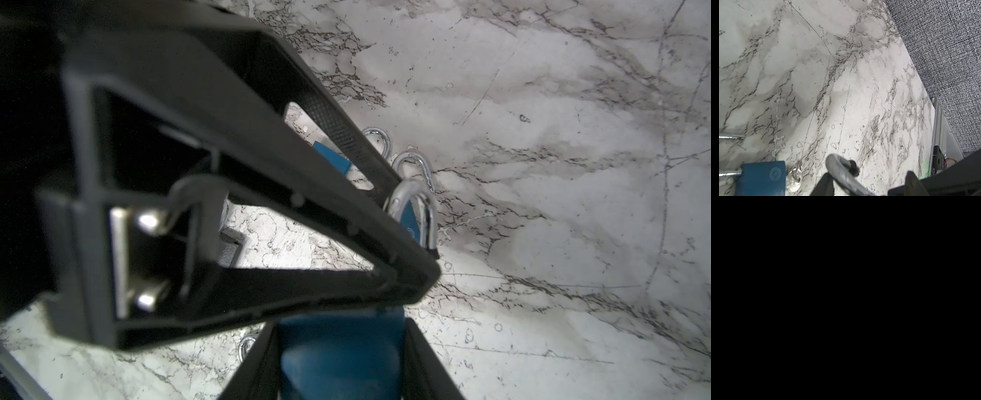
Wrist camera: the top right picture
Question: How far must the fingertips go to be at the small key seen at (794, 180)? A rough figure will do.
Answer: approximately 12 centimetres

